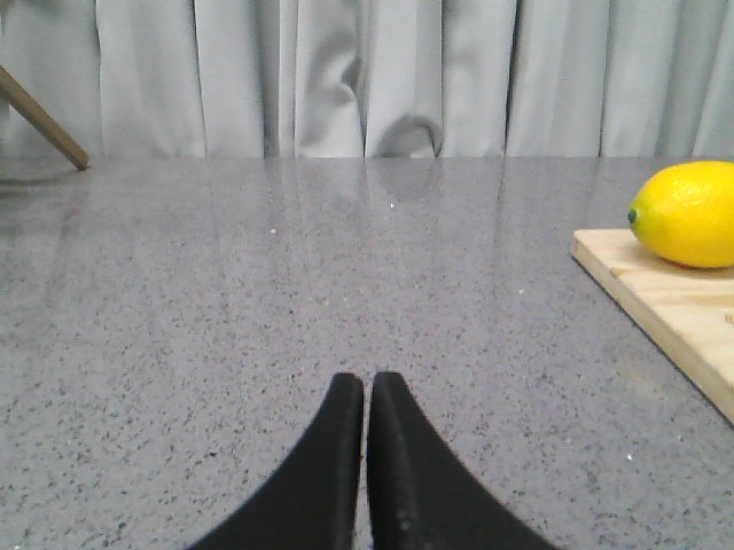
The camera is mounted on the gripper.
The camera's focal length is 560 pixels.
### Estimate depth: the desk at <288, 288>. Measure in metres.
0.375 m

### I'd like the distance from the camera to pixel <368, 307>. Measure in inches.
13.7 in

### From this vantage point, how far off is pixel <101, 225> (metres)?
0.489 m

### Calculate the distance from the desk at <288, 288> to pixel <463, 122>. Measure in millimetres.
428 mm

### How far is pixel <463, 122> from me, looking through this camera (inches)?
28.2 in

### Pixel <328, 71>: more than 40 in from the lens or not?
No

